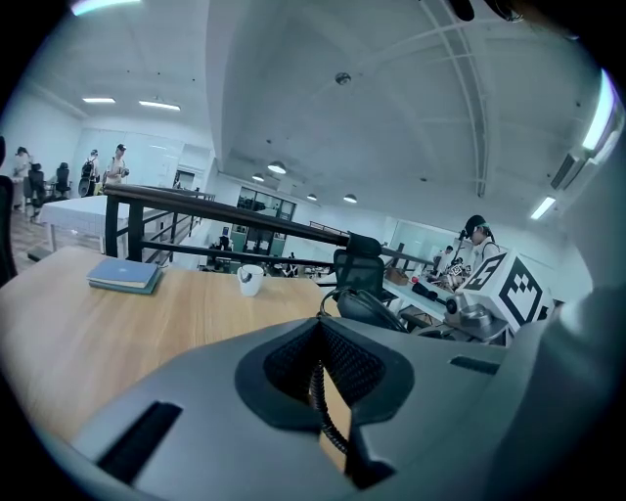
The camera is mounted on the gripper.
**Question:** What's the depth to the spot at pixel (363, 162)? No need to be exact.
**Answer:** Approx. 370 centimeters.

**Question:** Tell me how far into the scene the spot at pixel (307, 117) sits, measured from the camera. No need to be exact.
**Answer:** Approx. 253 centimeters.

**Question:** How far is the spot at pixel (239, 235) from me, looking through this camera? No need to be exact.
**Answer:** Approx. 603 centimeters.

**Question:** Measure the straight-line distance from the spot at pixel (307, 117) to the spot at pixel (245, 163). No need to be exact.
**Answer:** Approx. 362 centimeters.

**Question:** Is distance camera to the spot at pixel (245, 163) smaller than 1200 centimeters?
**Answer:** Yes.

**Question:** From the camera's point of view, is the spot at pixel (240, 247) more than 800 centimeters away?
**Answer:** No.

